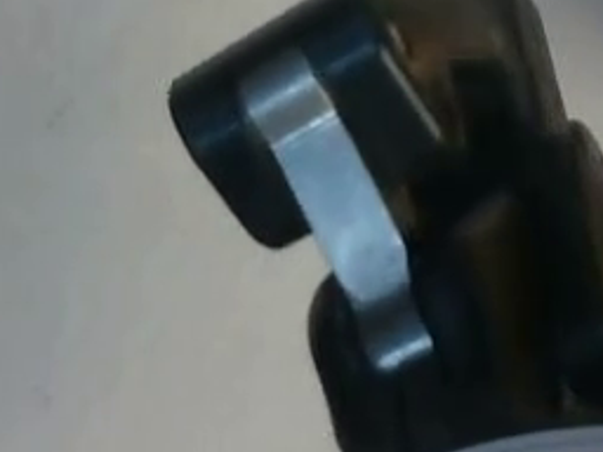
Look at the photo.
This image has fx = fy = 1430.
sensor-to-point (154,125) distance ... 50.3cm
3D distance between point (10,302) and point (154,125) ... 9.4cm
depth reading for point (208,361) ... 57.0cm
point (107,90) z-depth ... 49.2cm
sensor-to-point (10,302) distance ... 54.0cm
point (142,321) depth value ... 55.3cm
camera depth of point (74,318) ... 54.9cm
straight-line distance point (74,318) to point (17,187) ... 6.4cm
